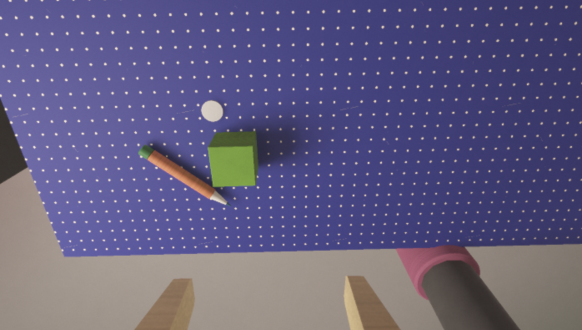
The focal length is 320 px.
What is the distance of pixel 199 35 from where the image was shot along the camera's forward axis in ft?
1.04

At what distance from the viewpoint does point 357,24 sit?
31.8cm

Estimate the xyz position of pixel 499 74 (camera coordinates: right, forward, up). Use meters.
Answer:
(0.223, 0.344, 0.097)

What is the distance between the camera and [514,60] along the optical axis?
1.110 ft

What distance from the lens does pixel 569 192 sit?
1.350 feet

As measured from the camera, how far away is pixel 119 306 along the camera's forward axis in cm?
139.4

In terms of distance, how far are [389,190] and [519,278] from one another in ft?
4.58

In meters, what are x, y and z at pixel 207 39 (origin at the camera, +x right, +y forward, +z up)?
(-0.085, 0.319, 0.127)

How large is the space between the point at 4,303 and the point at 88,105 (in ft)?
5.26

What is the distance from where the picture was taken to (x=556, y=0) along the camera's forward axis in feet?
1.03

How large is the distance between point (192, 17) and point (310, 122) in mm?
161

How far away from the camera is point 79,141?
360 mm

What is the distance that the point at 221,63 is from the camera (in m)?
0.33
